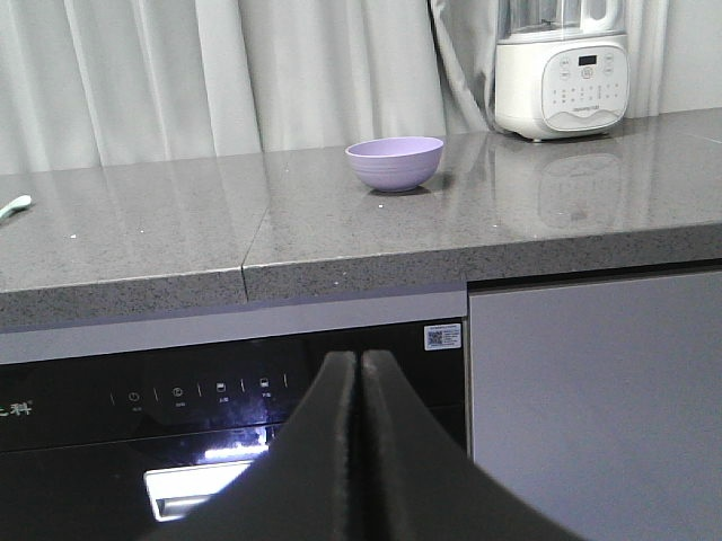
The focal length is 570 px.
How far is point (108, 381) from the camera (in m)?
0.620
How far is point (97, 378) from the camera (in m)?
0.617
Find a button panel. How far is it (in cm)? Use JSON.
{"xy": [561, 68], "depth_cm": 92.3}
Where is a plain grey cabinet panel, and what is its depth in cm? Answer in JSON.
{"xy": [598, 384], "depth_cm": 64.3}
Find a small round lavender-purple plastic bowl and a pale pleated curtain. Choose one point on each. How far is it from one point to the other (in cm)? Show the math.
Small round lavender-purple plastic bowl: at (395, 163), depth ≈ 72.3 cm
Pale pleated curtain: at (227, 68), depth ≈ 110.2 cm
Difference across the image ≈ 39.0 cm
Depth difference = 110.2 - 72.3 = 37.9 cm
Total distance = √(difference across the image² + depth difference²) = √(39.0² + 37.9²) = 54.4 cm
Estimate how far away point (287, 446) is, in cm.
8.1
